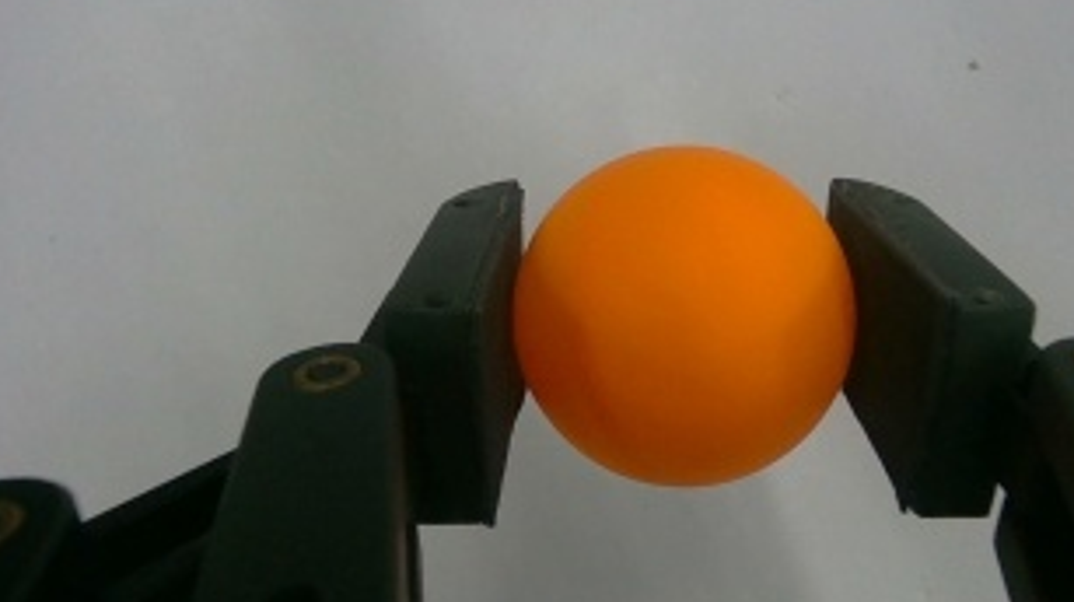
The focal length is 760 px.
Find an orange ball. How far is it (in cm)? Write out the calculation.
Pixel: (680, 285)
Edges: (516, 316), (855, 316)
Apparent span = 855 − 516 = 339 px
True span ≈ 4.1 cm
Depth = focal length × true span ÷ apparent span = 760 × 4.1 ÷ 339 = 9.2 cm
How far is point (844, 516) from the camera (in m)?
0.171
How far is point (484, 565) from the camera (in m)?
0.173
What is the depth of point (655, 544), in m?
0.172
